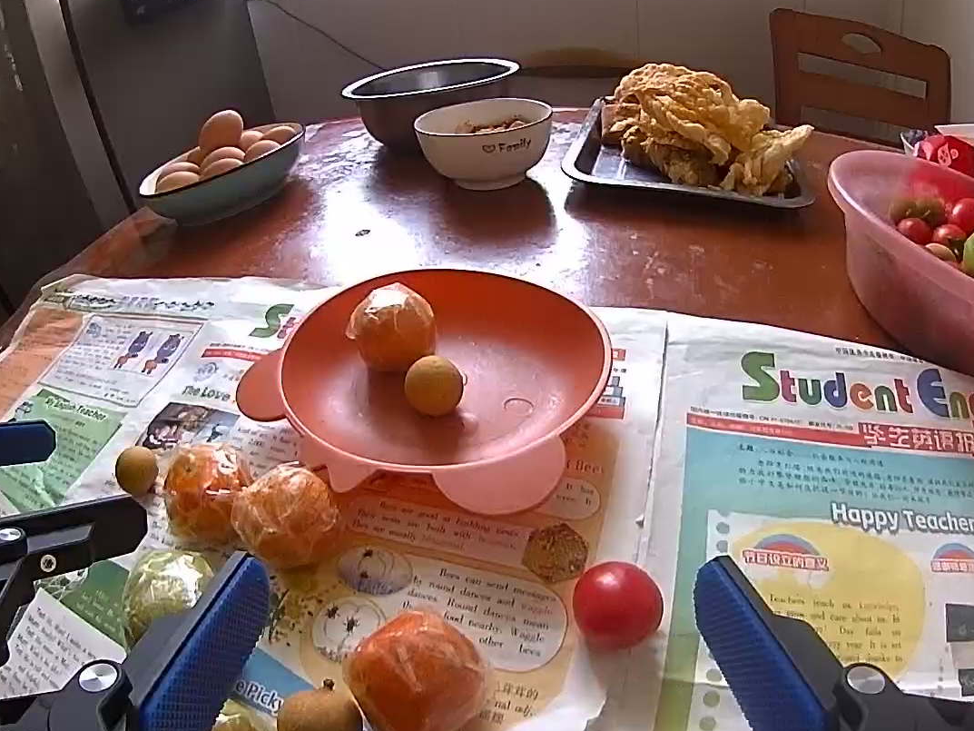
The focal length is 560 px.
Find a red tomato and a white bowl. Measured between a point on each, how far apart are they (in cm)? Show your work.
Red tomato: at (615, 600), depth ≈ 15.8 cm
White bowl: at (475, 158), depth ≈ 39.2 cm
Difference across the image ≈ 25.3 cm
Depth difference = 39.2 − 15.8 = 23.4 cm
Straight-line distance = √(difference across the image² + depth difference²) = √(25.3² + 23.4²) = 34.5 cm
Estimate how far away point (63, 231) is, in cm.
74.3
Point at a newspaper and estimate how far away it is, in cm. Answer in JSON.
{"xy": [898, 502], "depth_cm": 18.7}
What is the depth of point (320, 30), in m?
1.019
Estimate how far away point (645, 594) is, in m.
0.158
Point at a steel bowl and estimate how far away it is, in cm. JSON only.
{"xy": [388, 101], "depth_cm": 46.6}
